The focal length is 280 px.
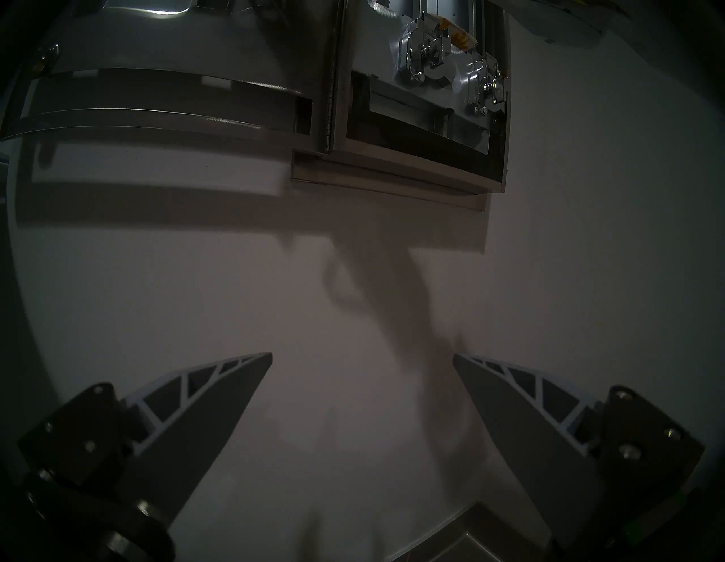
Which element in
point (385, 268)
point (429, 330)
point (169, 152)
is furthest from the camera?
point (429, 330)

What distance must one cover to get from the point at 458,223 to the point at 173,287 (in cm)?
40.5

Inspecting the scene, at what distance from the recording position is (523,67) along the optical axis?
466 mm

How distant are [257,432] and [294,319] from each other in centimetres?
15.2

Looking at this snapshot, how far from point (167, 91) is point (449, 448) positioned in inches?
29.21

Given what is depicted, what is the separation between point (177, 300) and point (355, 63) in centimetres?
29.9

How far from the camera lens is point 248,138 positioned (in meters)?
0.224

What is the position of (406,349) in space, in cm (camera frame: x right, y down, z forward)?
(7.1, 10.8, 43.4)

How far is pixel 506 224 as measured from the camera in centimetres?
51.7

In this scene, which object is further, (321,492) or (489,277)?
(489,277)

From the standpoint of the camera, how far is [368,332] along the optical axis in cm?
38.6

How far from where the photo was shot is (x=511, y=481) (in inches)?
26.47

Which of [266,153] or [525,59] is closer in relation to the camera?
[266,153]

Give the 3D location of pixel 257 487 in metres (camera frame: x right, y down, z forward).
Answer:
(-0.142, 0.279, 0.336)

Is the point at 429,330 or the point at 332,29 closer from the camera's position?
the point at 332,29

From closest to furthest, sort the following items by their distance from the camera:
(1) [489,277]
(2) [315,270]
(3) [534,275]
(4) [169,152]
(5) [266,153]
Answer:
(4) [169,152] < (5) [266,153] < (2) [315,270] < (1) [489,277] < (3) [534,275]

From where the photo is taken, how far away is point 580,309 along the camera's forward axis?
1.764 ft

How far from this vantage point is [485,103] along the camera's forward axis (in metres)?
0.354

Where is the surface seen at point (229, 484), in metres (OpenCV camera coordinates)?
(-0.171, 0.261, 0.313)

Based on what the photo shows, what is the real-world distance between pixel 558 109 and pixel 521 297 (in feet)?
1.457

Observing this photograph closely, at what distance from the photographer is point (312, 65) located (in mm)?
236

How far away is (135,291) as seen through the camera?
0.747 feet

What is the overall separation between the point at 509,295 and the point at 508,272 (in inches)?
2.17
